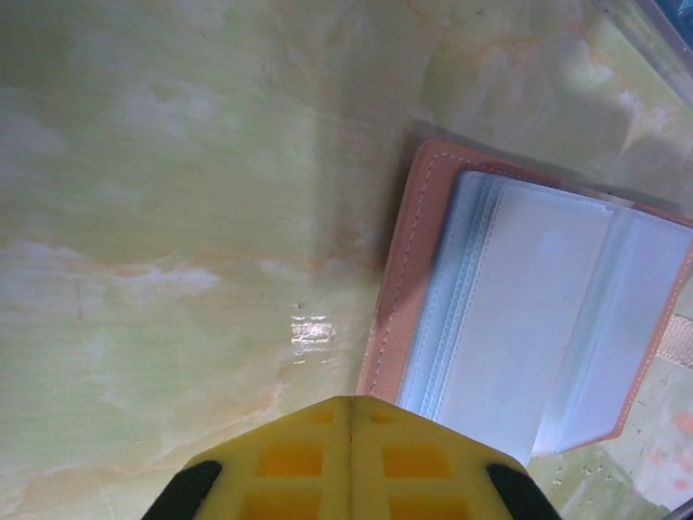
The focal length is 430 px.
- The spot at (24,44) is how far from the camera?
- approx. 61 mm
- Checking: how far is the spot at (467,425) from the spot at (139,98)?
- approx. 120 mm
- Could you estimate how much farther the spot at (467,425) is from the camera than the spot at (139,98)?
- approx. 58 mm
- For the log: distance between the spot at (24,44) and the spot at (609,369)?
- approx. 199 mm
